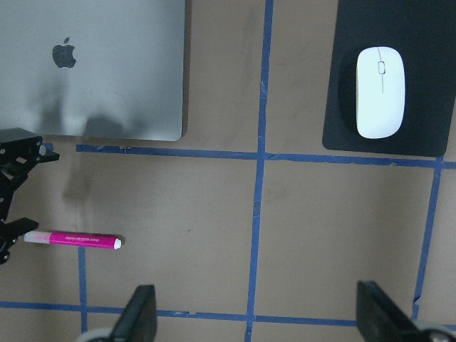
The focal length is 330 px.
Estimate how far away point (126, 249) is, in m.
0.470
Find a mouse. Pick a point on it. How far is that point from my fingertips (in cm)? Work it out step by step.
Where the fingertips would meet: pixel (254, 292), depth ≈ 16.0 cm
Mouse: pixel (380, 76), depth ≈ 40.0 cm
Ahead = object depth - fingertip depth = 40.0 - 16.0 = 24.0 cm
Right of the fingertips ≈ 17.0 cm
Down from the fingertips ≈ -17.2 cm
Distance = sqrt(ahead^2 + right^2 + down^2) = sqrt(24.0^2 + 17.0^2 + (-17.2)^2) = 34.1 cm
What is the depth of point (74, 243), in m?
0.454
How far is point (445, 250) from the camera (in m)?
0.463
